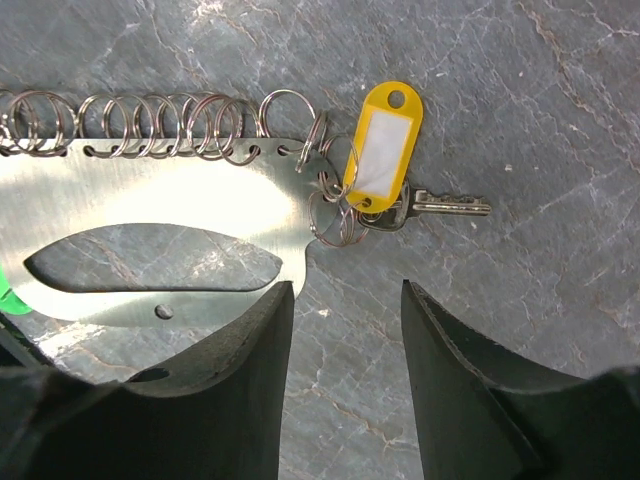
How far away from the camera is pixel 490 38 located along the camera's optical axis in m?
0.14

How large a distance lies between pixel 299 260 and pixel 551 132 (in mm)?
110

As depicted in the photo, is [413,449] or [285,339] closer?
[285,339]

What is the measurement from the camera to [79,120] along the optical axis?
0.16 metres

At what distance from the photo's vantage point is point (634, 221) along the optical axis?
0.546 feet

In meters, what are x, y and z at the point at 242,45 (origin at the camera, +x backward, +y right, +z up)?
(-0.150, -0.026, 0.067)

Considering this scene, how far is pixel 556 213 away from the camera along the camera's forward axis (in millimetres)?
167

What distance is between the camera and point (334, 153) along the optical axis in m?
0.16

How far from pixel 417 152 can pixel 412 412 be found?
128 mm

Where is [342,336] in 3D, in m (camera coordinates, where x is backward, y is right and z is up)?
(-0.194, 0.011, -0.044)

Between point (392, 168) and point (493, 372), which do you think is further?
point (392, 168)

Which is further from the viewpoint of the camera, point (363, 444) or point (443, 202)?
point (363, 444)

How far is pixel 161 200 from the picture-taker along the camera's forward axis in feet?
0.56

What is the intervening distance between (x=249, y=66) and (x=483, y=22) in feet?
0.27

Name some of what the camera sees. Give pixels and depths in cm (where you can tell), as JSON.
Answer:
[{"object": "keyring", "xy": [130, 215]}, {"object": "yellow key", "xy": [385, 150], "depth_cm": 15.8}]

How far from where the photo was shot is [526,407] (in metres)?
0.04

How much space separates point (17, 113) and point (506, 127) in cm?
17.9

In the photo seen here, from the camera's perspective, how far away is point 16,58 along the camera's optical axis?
6.16 inches
